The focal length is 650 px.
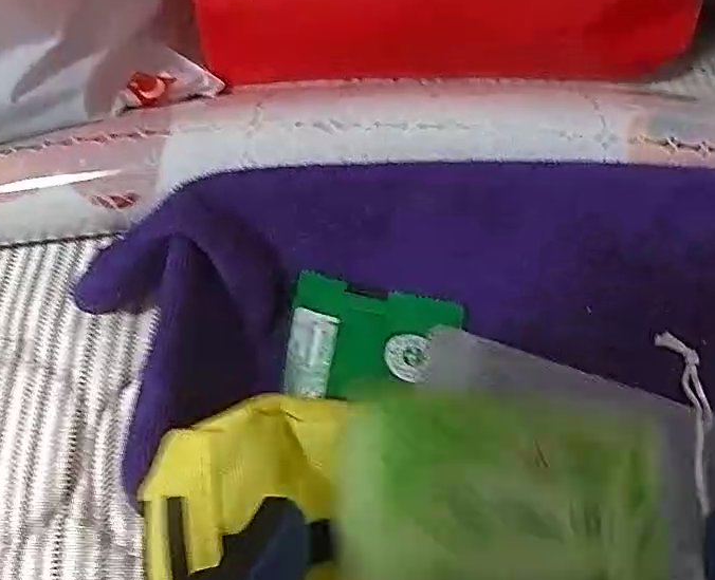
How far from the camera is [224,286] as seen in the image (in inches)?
7.85

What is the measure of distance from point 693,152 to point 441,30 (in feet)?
0.381

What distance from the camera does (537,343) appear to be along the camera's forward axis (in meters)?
0.205

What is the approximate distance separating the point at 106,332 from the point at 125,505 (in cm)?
6.3

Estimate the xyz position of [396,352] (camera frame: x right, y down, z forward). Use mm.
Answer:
(12, 19, 200)

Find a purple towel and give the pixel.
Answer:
(516, 239)

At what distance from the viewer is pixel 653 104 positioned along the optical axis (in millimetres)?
230

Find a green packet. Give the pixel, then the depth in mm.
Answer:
[347,334], 202 mm

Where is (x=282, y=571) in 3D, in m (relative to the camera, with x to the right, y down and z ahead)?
(-0.014, 0.045, 0.098)

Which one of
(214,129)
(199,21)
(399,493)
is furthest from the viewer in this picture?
(199,21)

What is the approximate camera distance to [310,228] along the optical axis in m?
0.209

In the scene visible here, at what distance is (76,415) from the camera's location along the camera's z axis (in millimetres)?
203

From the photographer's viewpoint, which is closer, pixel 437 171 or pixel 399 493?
pixel 399 493

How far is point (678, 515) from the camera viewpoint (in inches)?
6.20

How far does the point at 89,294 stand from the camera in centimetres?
20.5

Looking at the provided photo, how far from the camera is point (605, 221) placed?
0.690 ft

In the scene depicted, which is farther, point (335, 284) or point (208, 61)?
point (208, 61)

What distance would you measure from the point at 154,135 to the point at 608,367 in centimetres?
17.5

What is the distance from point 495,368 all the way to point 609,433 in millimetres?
35

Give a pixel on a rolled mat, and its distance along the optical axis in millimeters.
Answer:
(411, 132), 214 millimeters
